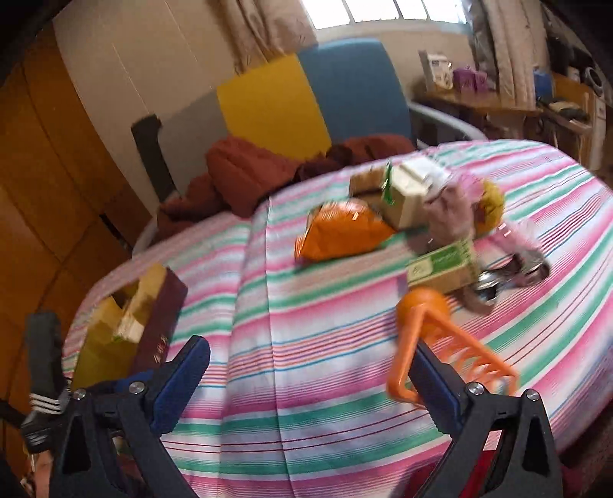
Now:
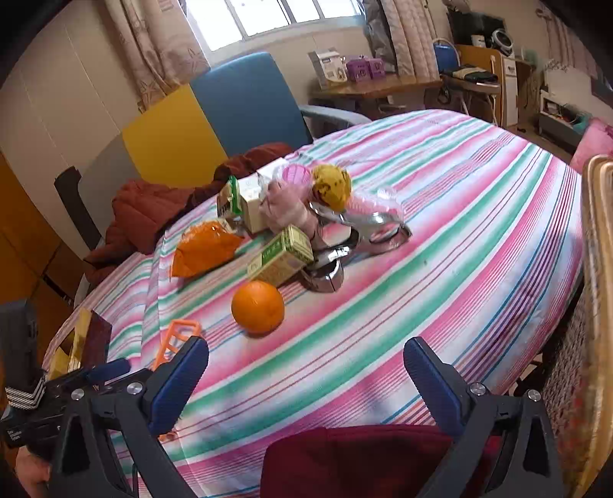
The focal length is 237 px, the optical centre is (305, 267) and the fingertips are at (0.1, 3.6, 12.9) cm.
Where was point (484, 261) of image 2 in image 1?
[593, 314]
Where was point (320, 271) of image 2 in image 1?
[478, 291]
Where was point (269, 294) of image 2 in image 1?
[440, 305]
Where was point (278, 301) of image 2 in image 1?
[446, 313]
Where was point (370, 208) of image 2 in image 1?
[513, 236]
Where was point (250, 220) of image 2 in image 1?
[401, 215]
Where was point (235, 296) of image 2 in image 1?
[404, 299]
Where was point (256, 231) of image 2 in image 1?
[402, 227]
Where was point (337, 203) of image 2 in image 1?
[492, 223]
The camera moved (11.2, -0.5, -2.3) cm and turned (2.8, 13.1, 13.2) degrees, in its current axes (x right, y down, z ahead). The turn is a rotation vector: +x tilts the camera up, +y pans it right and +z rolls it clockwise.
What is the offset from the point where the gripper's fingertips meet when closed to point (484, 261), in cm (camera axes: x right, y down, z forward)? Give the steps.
Same point in image 1: (593, 314)
Lens distortion: too large to triangulate
Depth ≈ 19.2 cm
Right of the camera ≈ 18.4 cm
Down from the camera ≈ -0.7 cm
From the fingertips = (right, down, depth) - fingertips = (18.4, -0.7, 19.2) - (0.1, 3.6, 12.9) = (18.3, -4.3, 6.3) cm
Would the fingertips close on that exact spot? no
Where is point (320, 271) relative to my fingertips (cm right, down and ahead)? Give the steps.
Same point in image 1: (478, 291)
Lens distortion: too large to triangulate
Depth ≈ 23.1 cm
Right of the camera = (x - centre x) · depth / focal length = (320 - 305) · 23.1 / 237 = 1.5 cm
Down from the camera = (y - centre y) · depth / focal length = (271 - 267) · 23.1 / 237 = 0.4 cm
From the fingertips = (right, down, depth) - fingertips = (1.5, 0.4, 23.1) - (0.1, 3.6, 12.9) = (1.4, -3.2, 10.2) cm
Would the fingertips close on that exact spot? no
